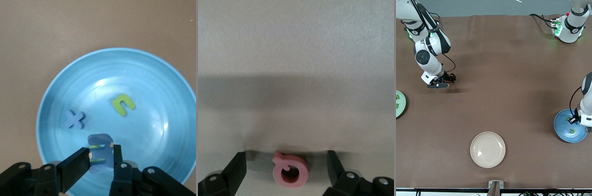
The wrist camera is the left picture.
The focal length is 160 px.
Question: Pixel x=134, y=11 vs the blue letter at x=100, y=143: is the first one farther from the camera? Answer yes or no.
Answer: yes

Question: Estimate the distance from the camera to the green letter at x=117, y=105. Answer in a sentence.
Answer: The green letter at x=117, y=105 lies at roughly 0.20 metres from the camera.

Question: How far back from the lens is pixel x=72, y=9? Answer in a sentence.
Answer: Pixel x=72, y=9 appears at a camera distance of 0.21 metres.

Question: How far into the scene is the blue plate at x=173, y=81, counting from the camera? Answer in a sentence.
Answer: From where the picture was taken, the blue plate at x=173, y=81 is about 0.18 metres away.

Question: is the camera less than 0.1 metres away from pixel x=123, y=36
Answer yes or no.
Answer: no

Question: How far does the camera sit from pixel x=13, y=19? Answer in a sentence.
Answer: Along the camera's viewing axis, pixel x=13, y=19 is 0.22 metres out.

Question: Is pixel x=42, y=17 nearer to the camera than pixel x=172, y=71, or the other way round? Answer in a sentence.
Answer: Between pixel x=42, y=17 and pixel x=172, y=71, the nearer to the camera turns out to be pixel x=172, y=71.

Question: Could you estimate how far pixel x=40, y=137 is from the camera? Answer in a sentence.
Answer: The depth of pixel x=40, y=137 is 0.20 metres.

